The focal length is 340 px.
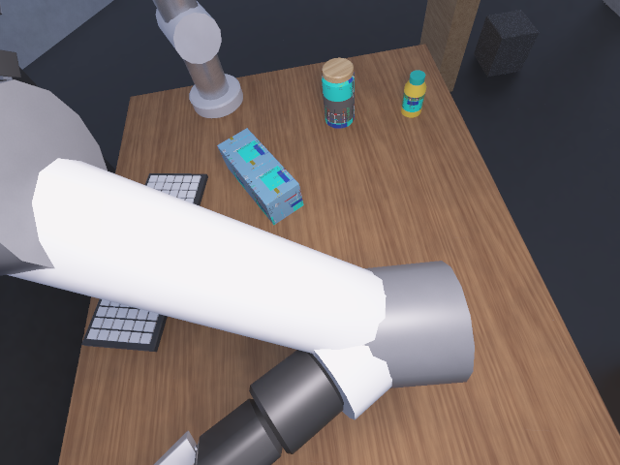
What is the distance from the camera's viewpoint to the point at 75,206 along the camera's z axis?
18.2 centimetres

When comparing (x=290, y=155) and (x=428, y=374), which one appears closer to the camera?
(x=428, y=374)

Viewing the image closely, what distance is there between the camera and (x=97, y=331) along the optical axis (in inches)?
22.51

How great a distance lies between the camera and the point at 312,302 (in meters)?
0.232

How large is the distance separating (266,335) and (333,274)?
63 mm

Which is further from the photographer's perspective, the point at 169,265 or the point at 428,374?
the point at 428,374

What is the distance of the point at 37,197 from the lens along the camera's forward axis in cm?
17.6

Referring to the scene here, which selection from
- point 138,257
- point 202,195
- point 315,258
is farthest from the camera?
point 202,195

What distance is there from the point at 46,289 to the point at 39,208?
767mm

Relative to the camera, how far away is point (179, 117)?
0.833m

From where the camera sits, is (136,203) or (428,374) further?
(428,374)

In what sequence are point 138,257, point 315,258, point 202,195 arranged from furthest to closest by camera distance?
point 202,195
point 315,258
point 138,257

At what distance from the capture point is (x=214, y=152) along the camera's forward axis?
76.4 cm

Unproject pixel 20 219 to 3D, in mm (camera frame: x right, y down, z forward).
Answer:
(-140, -6, 166)

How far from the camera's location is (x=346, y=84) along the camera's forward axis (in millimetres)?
659

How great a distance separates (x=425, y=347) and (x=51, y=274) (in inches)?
9.43

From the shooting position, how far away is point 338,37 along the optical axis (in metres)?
2.284

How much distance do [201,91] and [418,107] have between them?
48.6 cm

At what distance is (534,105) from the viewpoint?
1818 millimetres

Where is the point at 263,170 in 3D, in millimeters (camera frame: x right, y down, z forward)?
(-85, -115, 633)

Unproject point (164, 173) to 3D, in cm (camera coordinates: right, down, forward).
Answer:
(-31.0, -12.5, 73.1)

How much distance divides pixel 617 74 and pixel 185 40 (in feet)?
7.577

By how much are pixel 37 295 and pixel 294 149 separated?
2.115 ft
